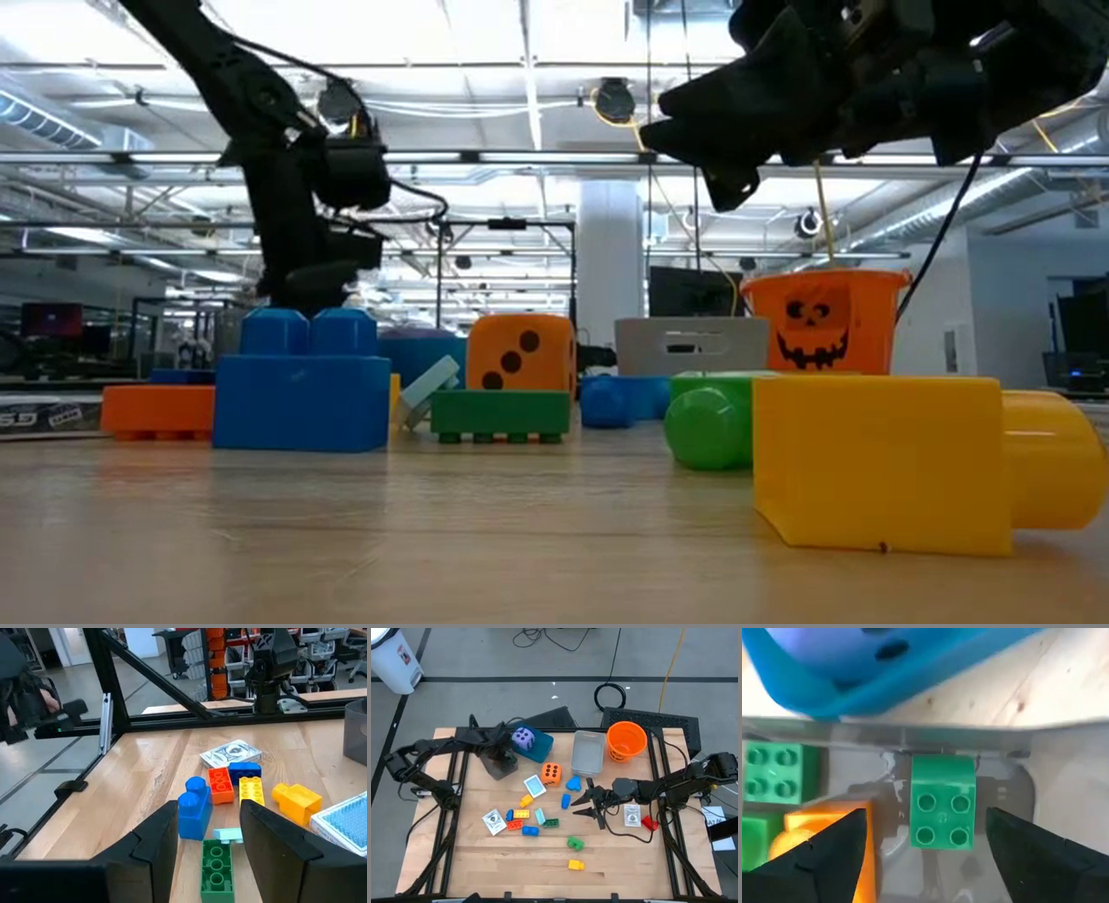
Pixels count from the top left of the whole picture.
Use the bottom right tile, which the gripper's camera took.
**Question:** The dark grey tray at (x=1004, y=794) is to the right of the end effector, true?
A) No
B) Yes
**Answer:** B

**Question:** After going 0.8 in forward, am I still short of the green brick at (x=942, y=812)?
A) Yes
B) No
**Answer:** B

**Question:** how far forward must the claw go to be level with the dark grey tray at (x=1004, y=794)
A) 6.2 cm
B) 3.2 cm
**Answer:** B

